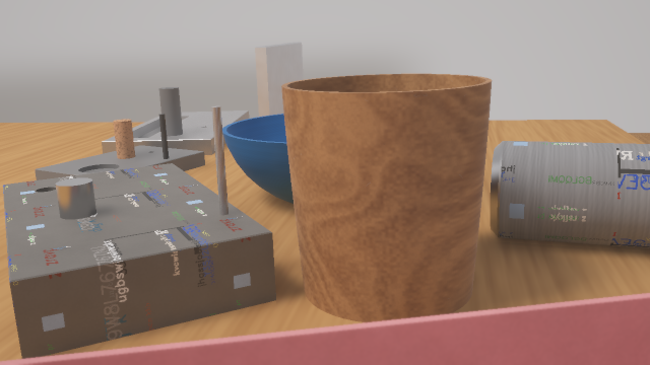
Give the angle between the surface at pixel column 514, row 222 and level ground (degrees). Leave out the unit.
65
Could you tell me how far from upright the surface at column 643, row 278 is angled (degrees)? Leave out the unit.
90
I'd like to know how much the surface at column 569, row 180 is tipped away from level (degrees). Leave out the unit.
63
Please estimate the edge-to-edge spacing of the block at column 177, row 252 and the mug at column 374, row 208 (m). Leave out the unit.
0.011
